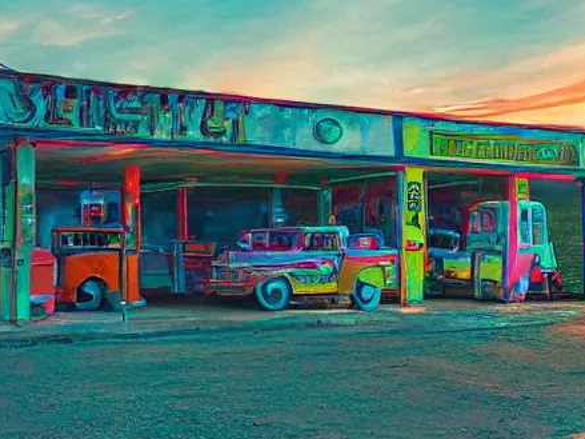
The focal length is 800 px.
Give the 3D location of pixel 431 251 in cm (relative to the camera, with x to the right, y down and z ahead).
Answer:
(359, 83, 2059)

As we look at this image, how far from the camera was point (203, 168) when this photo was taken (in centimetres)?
1899

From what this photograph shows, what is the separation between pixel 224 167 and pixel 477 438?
42.0 ft

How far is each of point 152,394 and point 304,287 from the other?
8284mm

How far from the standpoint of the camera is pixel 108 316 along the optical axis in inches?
606

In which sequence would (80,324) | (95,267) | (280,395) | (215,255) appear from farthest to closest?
(215,255), (95,267), (80,324), (280,395)

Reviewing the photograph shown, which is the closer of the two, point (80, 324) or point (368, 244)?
point (80, 324)

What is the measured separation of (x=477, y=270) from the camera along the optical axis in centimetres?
1929

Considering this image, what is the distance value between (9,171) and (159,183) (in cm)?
822

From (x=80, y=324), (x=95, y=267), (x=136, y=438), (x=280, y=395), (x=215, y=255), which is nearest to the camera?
(x=136, y=438)

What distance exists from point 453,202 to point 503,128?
4.13 m

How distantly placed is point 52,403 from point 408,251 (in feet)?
35.9

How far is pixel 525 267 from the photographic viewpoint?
19.2 meters

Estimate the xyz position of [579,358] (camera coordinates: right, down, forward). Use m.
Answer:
(3.96, 1.92, 10.88)

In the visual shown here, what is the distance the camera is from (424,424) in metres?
7.19

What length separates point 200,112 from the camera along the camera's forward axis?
15319 millimetres

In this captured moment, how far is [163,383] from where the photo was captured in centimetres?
923

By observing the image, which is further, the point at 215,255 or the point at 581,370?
the point at 215,255

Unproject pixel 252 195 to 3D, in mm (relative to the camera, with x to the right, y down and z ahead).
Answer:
(-1138, -697, 23293)

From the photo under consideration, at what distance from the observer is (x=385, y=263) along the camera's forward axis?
1732 centimetres

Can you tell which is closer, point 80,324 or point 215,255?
point 80,324

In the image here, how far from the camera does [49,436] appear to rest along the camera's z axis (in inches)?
273

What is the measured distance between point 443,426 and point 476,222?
12.9m
